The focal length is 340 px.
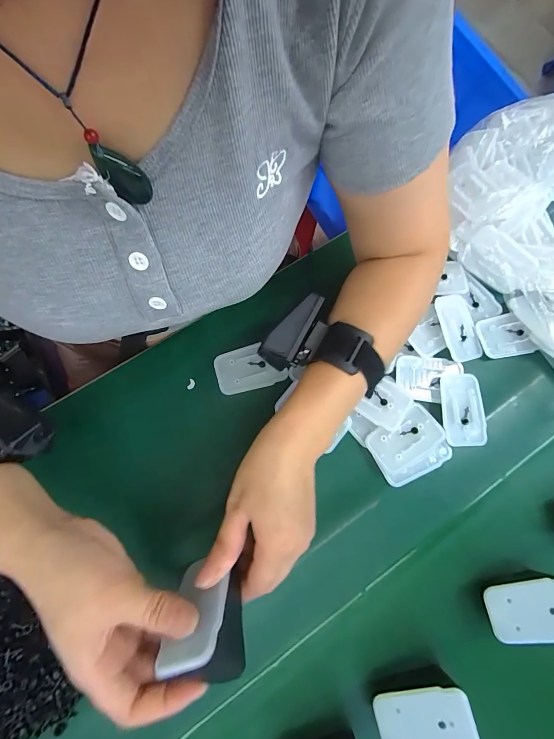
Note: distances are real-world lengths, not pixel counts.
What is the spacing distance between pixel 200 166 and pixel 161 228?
0.042 meters

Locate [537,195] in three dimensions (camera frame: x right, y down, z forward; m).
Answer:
(0.272, -0.182, 0.356)

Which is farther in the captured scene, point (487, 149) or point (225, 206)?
point (487, 149)

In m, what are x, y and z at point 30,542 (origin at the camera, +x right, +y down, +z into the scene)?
(-0.153, 0.107, 0.212)

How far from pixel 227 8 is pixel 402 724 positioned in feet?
1.436

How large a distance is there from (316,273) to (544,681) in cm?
62.8

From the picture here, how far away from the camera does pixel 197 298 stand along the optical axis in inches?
9.47

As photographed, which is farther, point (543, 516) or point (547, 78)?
point (547, 78)

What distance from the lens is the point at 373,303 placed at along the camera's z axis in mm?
283

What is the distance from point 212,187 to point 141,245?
0.172ft

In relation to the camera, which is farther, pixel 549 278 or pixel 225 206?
pixel 549 278

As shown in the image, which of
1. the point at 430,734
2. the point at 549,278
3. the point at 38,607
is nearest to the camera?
the point at 38,607

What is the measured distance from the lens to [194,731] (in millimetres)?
275

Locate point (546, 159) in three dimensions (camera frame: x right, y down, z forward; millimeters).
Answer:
(280, -218, 354)

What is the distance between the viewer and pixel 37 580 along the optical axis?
20.3 cm

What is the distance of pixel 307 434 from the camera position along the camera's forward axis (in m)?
0.244

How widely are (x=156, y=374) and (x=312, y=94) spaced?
283mm

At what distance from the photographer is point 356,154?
209 mm

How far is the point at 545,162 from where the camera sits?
0.355m

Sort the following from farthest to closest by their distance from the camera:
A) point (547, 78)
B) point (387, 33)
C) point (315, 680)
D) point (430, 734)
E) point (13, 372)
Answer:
point (547, 78)
point (13, 372)
point (315, 680)
point (430, 734)
point (387, 33)

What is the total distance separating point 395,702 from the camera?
257 mm

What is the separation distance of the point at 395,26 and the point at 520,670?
73.2 centimetres

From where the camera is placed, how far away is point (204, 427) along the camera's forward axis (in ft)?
1.226
